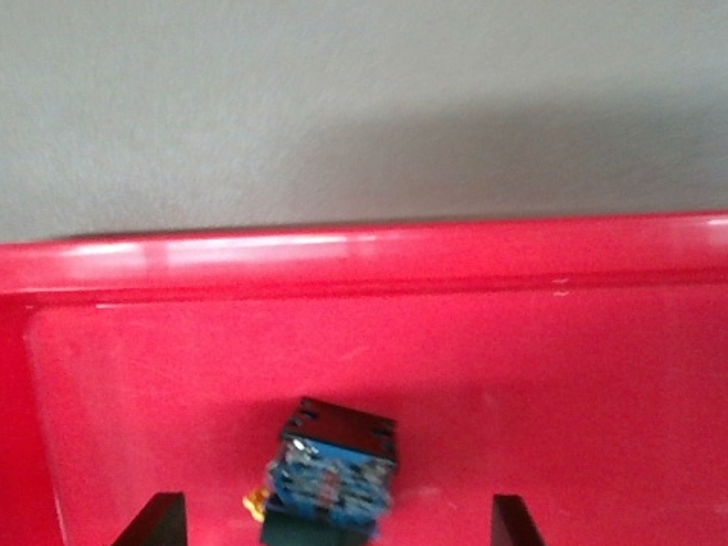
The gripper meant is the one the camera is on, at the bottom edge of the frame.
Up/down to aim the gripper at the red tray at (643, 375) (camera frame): up
